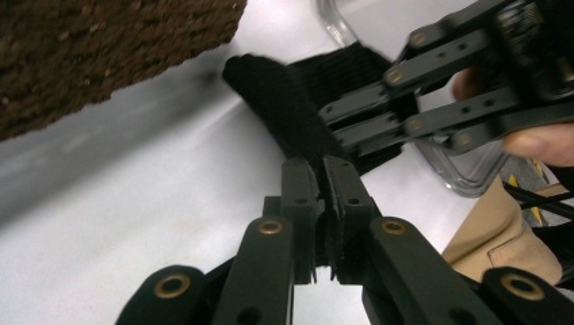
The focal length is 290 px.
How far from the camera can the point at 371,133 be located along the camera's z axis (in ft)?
0.469

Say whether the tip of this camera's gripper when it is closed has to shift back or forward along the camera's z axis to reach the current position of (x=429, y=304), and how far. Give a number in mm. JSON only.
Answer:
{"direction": "back", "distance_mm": 67}

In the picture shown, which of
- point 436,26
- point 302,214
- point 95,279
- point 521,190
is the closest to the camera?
point 302,214

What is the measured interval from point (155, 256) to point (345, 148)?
0.339 ft

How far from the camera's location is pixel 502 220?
0.336 m

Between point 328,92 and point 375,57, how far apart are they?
0.114 ft

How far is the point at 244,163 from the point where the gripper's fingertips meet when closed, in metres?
0.060

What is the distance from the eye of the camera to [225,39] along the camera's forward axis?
170mm

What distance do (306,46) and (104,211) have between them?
0.513 feet

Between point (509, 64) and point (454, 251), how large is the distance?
0.240 meters

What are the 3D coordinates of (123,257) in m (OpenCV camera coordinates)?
(-0.072, 0.042, 0.128)

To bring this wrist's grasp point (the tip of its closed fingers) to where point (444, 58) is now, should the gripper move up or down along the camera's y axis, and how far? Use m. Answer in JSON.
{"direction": "up", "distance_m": 0.058}

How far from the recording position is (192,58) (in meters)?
0.164

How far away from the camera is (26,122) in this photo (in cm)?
11.6

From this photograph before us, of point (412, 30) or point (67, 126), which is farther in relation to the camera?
point (412, 30)

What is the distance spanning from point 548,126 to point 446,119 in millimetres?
40

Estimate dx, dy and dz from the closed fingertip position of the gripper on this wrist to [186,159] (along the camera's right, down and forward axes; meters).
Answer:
(-0.062, -0.009, 0.037)

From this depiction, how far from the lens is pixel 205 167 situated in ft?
0.502

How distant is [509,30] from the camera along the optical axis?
0.430 ft

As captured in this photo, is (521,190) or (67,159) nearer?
(67,159)

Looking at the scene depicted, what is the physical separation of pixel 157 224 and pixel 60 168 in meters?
0.048

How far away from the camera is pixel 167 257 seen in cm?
13.5

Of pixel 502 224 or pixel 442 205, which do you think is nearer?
pixel 442 205

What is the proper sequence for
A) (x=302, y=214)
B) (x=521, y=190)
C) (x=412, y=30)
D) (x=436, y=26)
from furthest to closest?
(x=521, y=190)
(x=412, y=30)
(x=436, y=26)
(x=302, y=214)

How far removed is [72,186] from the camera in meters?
0.128

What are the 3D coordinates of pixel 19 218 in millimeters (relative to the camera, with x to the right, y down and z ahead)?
(-108, 23, 118)

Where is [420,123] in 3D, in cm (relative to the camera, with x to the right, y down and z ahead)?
(6.3, -1.8, 13.8)
